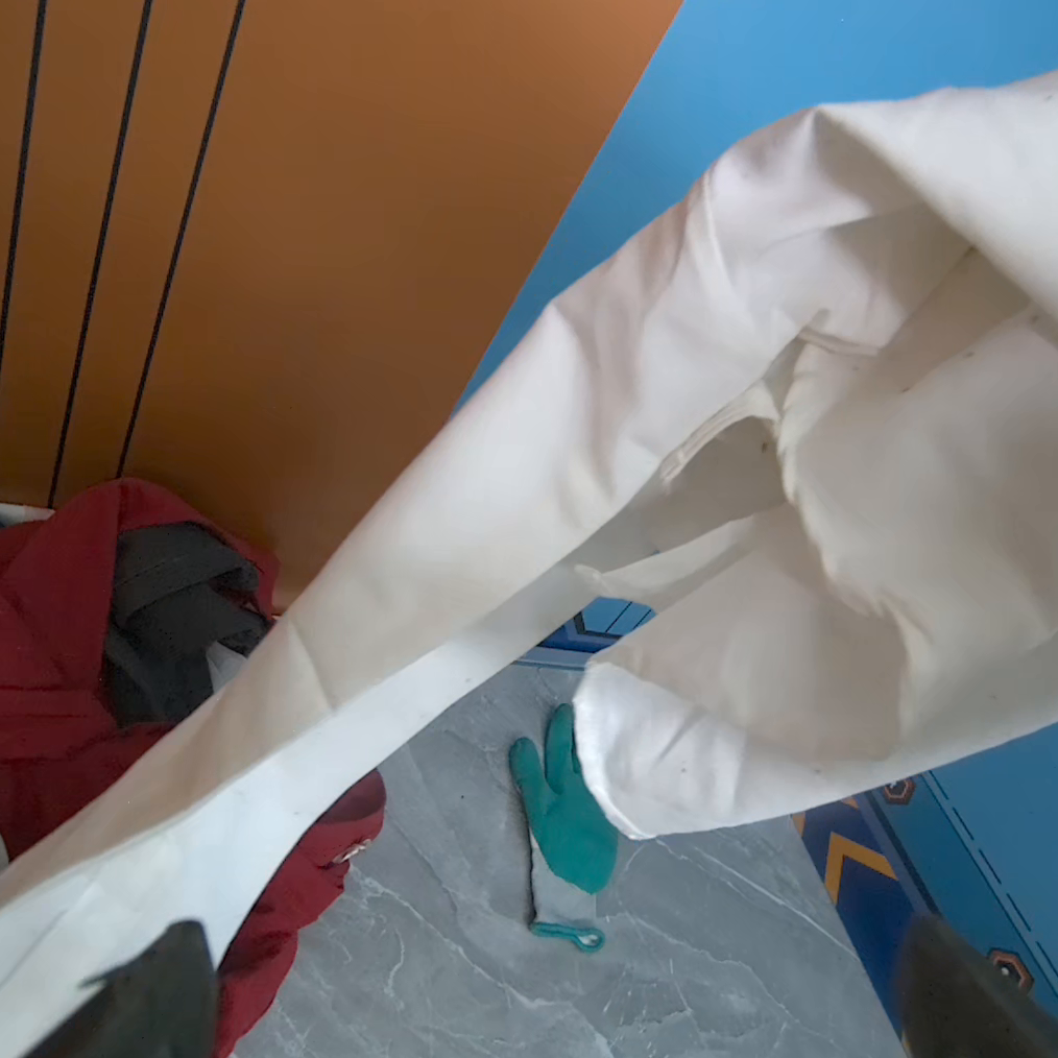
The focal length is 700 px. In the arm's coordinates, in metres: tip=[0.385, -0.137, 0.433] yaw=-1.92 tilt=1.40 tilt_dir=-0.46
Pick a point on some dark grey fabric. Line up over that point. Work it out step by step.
Dark grey fabric: pixel (178, 615)
Spot straight below the gripper: below the picture
Gap right in the picture ≈ -0.089 m
Gap up in the picture ≈ 0.279 m
Picture right, in the arm's axes = (cos(yaw), sin(yaw)) = (cos(-1.92), sin(-1.92)) = (-0.342, -0.940)
Picture up, in the arm's axes = (-sin(yaw), cos(yaw)) = (0.940, -0.342)
Move = gap right × picture right + gap up × picture up = -0.089 × (-0.342, -0.940) + 0.279 × (0.940, -0.342) = (0.293, -0.012) m
Target = tip + move = (0.385, -0.137) + (0.293, -0.012) = (0.678, -0.149) m
Distance to move = √(0.293² + (-0.012)²) = 0.293 m
Lined up to begin with (within 0.02 m)? 0.293 ≥ 0.02, so no
